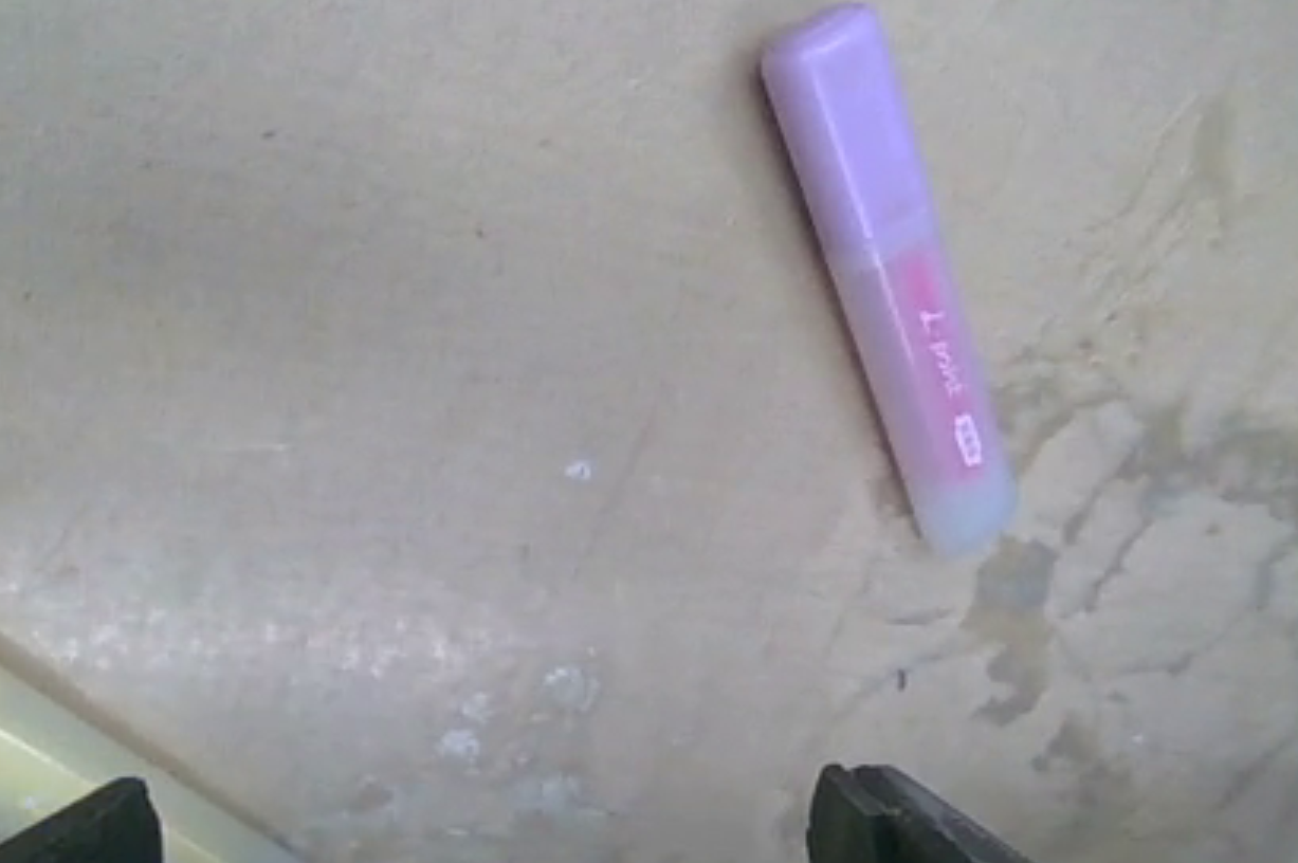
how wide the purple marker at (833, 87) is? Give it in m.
About 0.021 metres.
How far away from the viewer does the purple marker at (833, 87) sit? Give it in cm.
It's 24.3 centimetres away.
